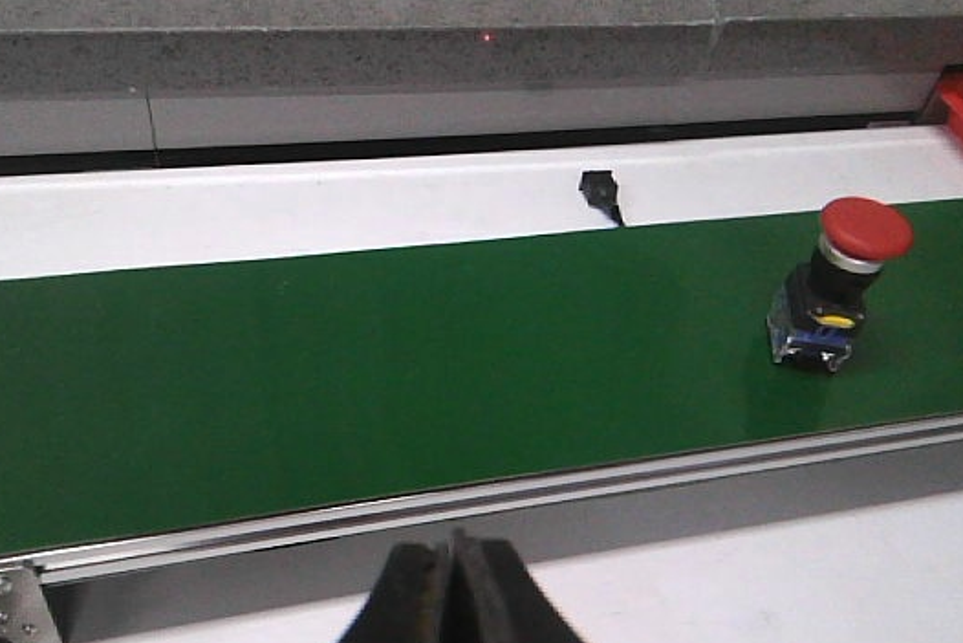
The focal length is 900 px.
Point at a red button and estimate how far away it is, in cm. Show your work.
Location: (870, 229)
Edge pixels: (822, 229), (912, 229)
Apparent span = 912 − 822 = 90 px
Actual span ≈ 3.6 cm
Distance = focal length × actual span / apparent span = 900 × 3.6 / 90 = 36.0 cm
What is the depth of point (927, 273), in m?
0.470
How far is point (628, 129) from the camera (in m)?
0.661
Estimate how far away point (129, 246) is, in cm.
53.4
